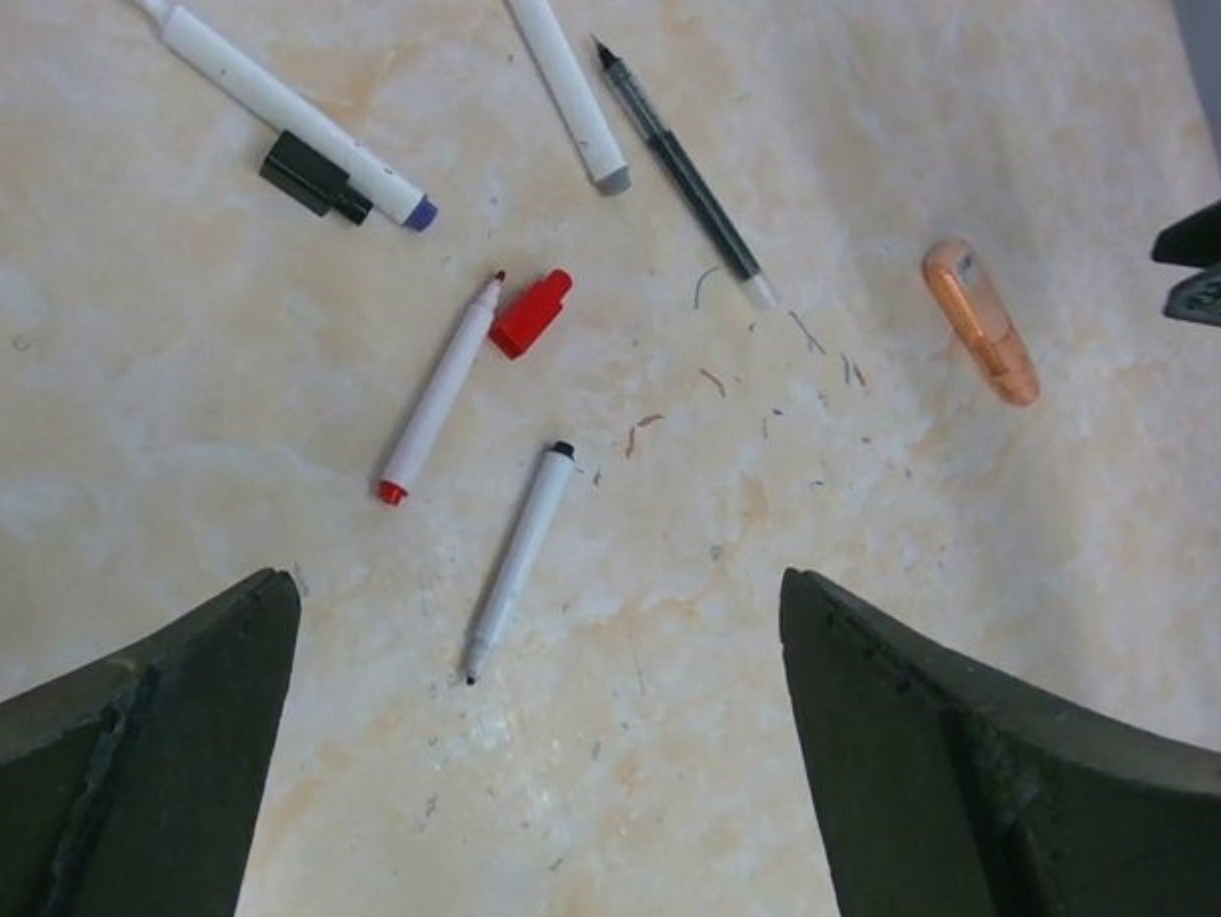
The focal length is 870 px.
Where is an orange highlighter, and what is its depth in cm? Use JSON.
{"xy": [955, 275], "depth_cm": 38.3}
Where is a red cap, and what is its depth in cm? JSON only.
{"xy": [531, 315], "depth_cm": 28.7}
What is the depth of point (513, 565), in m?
0.281
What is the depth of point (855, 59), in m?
0.387
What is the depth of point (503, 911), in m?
0.275
